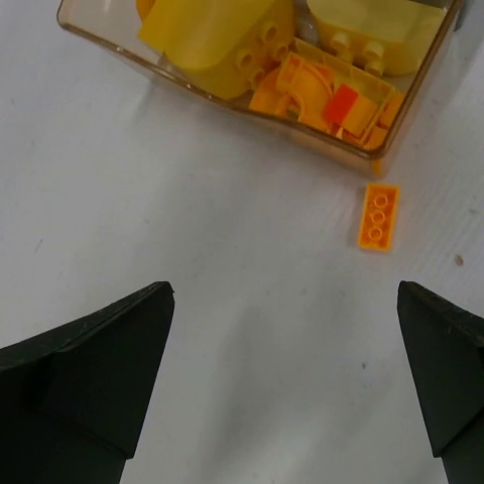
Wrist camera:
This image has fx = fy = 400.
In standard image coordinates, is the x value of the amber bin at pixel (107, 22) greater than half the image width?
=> No
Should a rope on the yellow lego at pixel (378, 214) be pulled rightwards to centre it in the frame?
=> No
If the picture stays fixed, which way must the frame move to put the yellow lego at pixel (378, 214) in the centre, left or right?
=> Right
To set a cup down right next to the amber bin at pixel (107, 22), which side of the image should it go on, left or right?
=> Left
